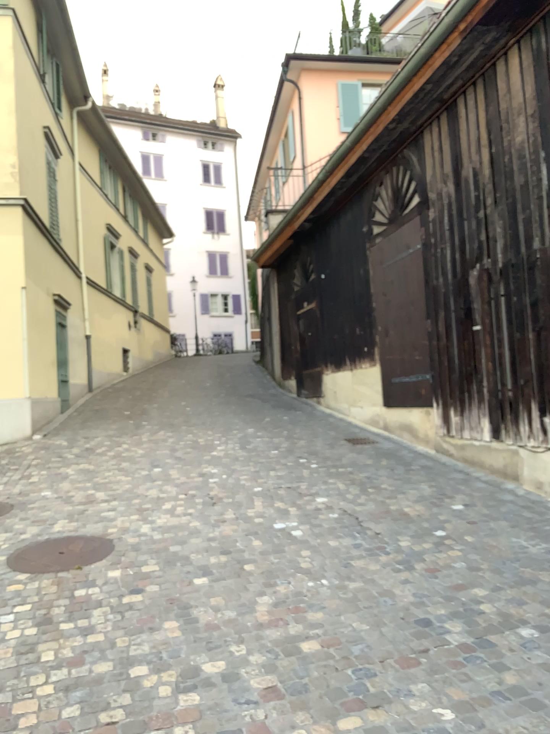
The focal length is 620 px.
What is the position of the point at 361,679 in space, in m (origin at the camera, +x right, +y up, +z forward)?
(0.37, -1.38, 2.72)

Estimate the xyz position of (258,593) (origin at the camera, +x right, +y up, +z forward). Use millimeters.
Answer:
(-108, -1351, 3652)

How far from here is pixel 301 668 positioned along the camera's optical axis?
2.83m

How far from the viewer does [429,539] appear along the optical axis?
4.50m

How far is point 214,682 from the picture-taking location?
275 centimetres

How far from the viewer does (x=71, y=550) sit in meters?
4.49

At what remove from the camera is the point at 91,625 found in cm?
332

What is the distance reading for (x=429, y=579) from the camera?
12.4ft

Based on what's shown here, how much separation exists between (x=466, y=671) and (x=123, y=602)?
193 centimetres

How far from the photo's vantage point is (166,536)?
15.7 feet

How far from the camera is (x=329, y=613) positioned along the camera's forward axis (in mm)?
3352

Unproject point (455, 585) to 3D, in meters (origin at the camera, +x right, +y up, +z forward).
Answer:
(1.07, -1.31, 3.68)

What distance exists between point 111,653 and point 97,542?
173 cm

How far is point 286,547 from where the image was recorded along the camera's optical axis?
441 centimetres
